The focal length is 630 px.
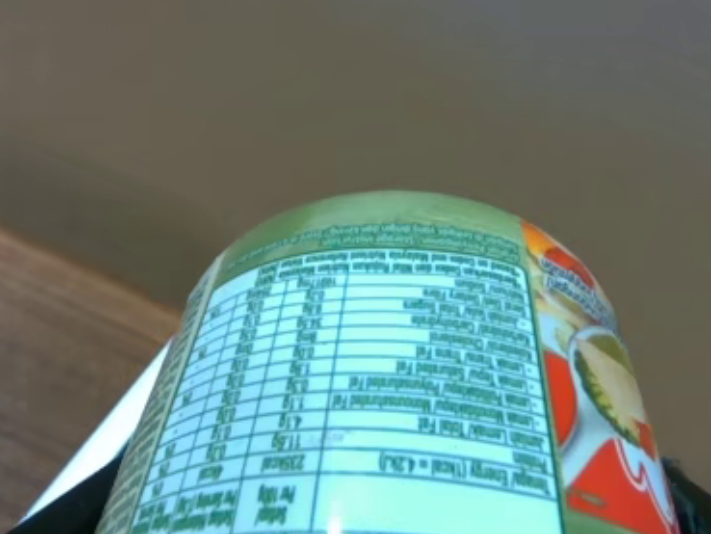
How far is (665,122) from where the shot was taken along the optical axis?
187 millimetres

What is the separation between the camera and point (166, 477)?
0.064 meters

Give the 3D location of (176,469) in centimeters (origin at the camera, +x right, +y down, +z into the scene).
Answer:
(-1.8, 2.0, 6.4)

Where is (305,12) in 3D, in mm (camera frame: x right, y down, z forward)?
(-16, -81, 196)

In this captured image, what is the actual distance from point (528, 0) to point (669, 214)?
8.5 cm

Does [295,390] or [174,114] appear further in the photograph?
[174,114]

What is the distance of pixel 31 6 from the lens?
21.7 cm

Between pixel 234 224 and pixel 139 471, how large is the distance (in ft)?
0.605

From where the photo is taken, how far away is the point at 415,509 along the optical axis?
2.06 inches

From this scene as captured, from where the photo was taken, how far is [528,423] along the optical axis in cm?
5.9

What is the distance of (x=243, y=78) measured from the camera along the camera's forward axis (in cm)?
21.3

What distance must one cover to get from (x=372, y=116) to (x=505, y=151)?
4.6 cm

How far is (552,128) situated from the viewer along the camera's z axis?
197 millimetres

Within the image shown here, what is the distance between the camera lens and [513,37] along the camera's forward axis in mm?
185

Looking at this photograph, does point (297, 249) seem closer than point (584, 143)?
Yes

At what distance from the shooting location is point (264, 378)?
65mm

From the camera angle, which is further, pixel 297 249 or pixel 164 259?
pixel 164 259

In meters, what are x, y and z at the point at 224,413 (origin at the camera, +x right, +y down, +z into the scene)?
(-0.013, 0.015, 0.065)

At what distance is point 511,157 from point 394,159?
40 millimetres

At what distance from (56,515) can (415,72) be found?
0.537 feet

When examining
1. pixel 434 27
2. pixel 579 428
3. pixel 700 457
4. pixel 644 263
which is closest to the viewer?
pixel 579 428

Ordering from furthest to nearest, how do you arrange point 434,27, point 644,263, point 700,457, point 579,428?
point 700,457
point 644,263
point 434,27
point 579,428
